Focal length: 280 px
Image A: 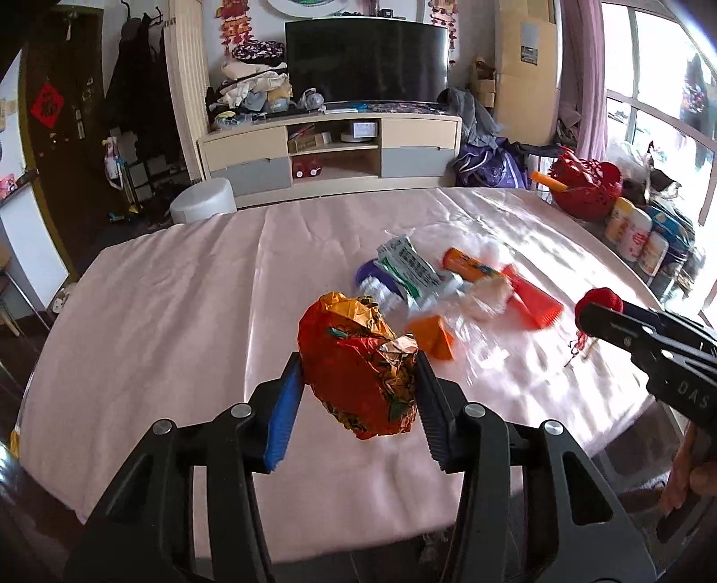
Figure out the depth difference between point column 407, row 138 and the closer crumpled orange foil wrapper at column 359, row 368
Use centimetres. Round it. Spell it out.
One hundred twenty-three centimetres

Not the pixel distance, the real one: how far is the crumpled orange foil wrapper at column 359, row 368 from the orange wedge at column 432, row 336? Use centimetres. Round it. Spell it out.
Fourteen centimetres

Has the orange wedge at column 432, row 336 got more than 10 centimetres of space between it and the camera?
Yes

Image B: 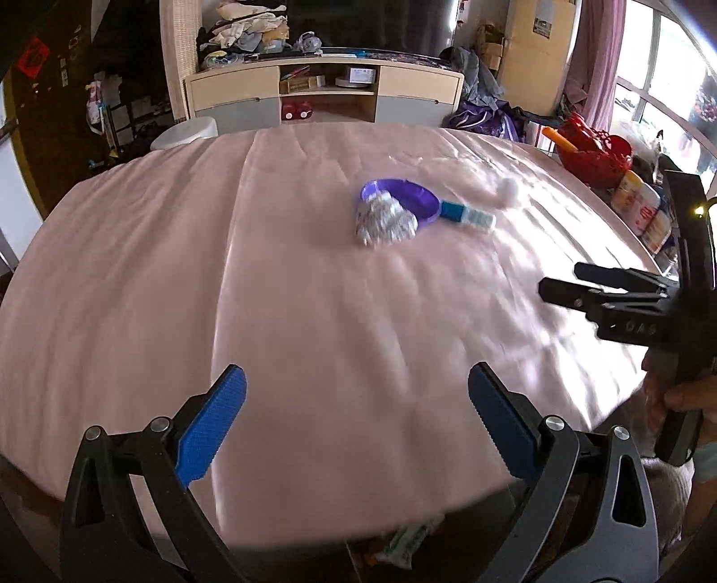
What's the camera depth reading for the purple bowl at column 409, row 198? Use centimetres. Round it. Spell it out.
Twenty-seven centimetres

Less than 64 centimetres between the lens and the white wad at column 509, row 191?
Yes

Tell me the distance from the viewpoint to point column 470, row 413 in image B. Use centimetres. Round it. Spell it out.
Fourteen centimetres

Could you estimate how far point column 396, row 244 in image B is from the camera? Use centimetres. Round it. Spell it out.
Twenty-two centimetres

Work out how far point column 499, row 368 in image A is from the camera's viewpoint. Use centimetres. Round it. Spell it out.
Twenty-two centimetres

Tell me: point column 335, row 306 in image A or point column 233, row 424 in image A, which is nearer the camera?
Point column 233, row 424 in image A

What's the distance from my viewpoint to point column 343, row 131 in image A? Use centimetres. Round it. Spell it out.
One hundred thirty-eight centimetres

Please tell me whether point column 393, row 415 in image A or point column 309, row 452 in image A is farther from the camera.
Point column 309, row 452 in image A

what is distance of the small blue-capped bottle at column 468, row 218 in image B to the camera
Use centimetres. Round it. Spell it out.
Twenty-five centimetres

